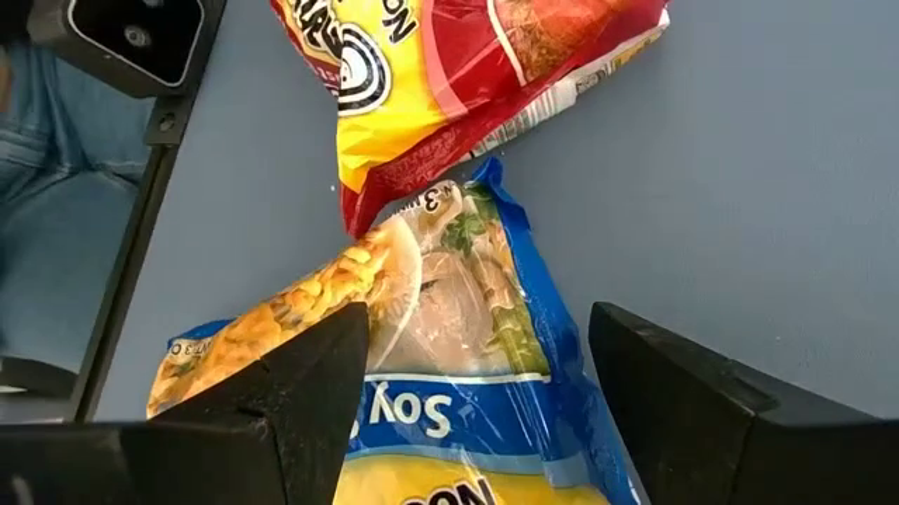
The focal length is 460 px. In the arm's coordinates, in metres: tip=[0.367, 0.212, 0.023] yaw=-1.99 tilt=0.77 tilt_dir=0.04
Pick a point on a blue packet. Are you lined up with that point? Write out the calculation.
Blue packet: at (464, 337)
Where the gripper would land if lowered vertically: (493, 329)
Error right in the picture ~ -0.004 m
Error up in the picture ~ -0.003 m
Picture right, in the arm's axes = (cos(yaw), sin(yaw)) = (cos(-1.99), sin(-1.99)) = (-0.407, -0.913)
Picture up, in the arm's axes = (-sin(yaw), cos(yaw)) = (0.913, -0.407)
Move = error right * picture right + error up * picture up = -0.004 * (-0.407, -0.913) + (-0.003) * (0.913, -0.407) = (-0.001, 0.005) m
Target = tip + move = (0.367, 0.212) + (-0.001, 0.005) = (0.366, 0.217) m
Distance to move = sqrt((-0.001)**2 + 0.005**2) = 0.005 m
Lined up (within 0.02 m)? 0.005 < 0.02, so yes
